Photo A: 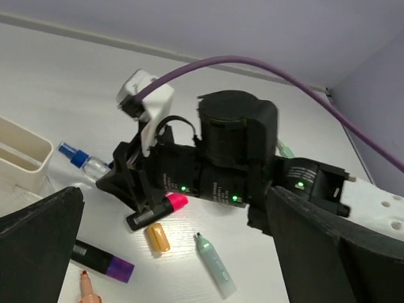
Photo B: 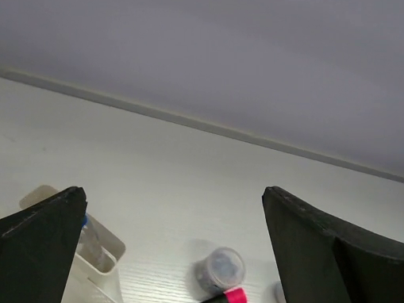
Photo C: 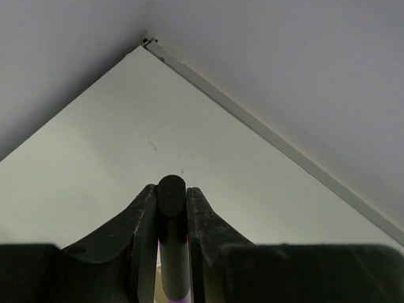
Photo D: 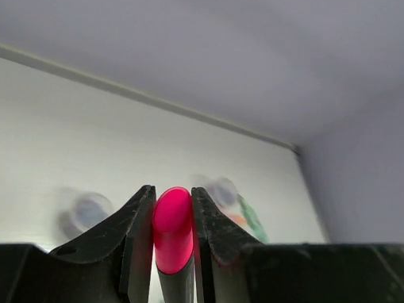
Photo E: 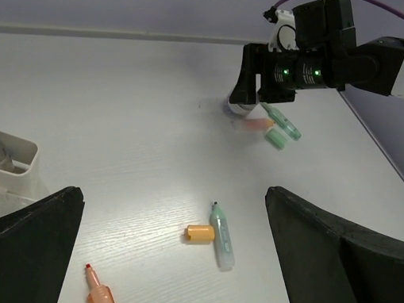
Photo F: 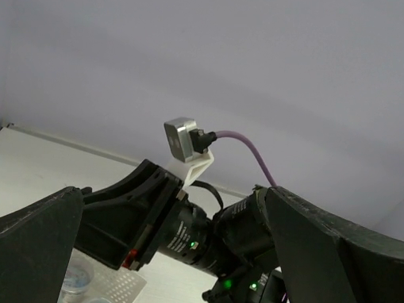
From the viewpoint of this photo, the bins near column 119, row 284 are 0.452 metres away.
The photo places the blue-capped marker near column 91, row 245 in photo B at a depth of 0.326 metres.
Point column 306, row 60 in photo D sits 0.711 metres from the camera.
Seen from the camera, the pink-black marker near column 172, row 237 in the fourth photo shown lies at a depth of 0.108 metres.
